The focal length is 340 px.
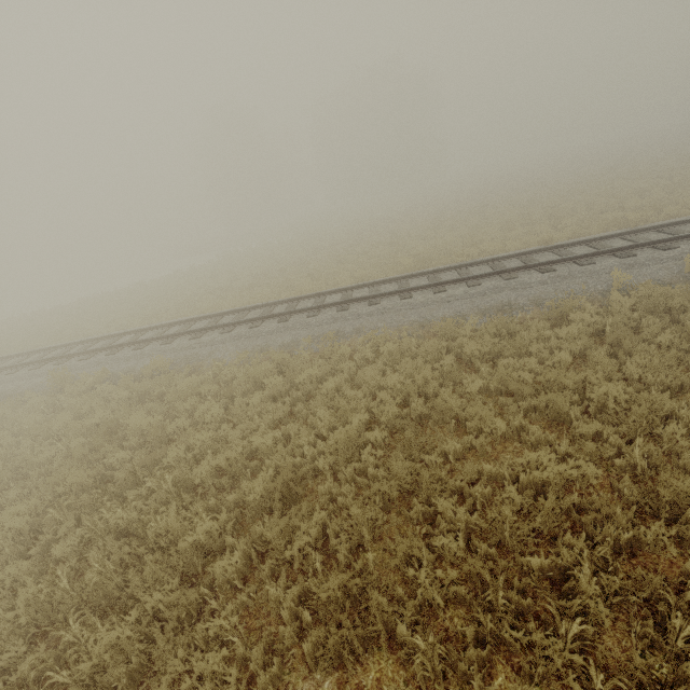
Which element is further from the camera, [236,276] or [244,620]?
[236,276]

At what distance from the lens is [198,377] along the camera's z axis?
1012cm

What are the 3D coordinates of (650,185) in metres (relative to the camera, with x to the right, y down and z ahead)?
(15.93, -8.29, 17.98)

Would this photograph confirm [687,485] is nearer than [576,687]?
No

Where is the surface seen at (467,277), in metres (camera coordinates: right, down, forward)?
(3.97, -2.19, 11.20)

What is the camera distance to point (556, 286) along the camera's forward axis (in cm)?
983

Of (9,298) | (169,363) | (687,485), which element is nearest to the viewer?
(687,485)

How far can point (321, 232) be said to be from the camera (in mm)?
34125

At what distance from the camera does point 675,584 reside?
144 inches

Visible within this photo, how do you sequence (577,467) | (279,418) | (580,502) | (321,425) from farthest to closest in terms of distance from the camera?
(279,418)
(321,425)
(577,467)
(580,502)

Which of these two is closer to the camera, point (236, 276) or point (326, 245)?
point (236, 276)

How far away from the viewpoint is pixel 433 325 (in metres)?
9.83

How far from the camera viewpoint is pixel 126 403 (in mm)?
10242

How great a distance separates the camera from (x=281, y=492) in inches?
220

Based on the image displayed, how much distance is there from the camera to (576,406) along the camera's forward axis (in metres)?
5.71

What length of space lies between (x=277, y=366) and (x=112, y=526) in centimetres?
528

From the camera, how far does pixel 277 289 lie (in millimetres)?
17094

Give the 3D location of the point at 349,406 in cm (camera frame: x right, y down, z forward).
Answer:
(10, 125, 697)
